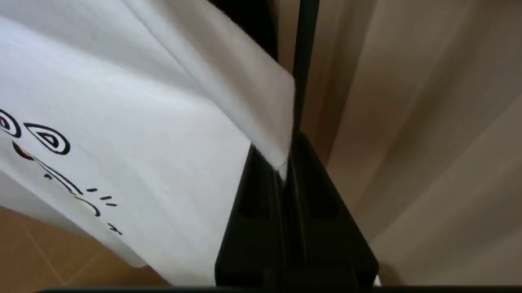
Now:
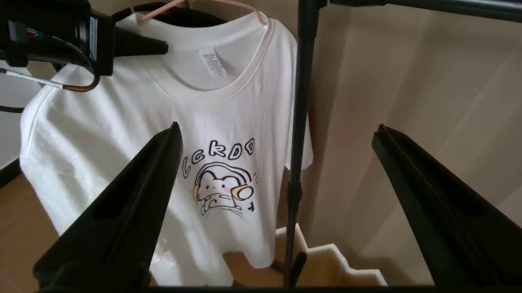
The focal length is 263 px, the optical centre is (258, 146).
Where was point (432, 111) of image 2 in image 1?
[467, 90]
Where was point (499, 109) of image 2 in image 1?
out of view
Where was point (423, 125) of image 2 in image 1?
[453, 109]
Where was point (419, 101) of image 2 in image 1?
[453, 77]
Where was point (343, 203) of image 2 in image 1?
[349, 194]
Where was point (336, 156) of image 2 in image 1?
[347, 139]
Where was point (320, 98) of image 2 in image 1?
[338, 66]
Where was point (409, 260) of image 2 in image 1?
[411, 268]
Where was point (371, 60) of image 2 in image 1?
[402, 21]
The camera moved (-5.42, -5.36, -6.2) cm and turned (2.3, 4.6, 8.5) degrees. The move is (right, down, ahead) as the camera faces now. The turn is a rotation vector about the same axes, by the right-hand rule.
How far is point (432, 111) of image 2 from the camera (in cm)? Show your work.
In image 1: (467, 90)
Lens distortion: too large to triangulate
Estimated depth ≈ 52.9 cm
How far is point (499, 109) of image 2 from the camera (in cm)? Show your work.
In image 1: out of view, so can't triangulate
Estimated depth ≈ 45.8 cm
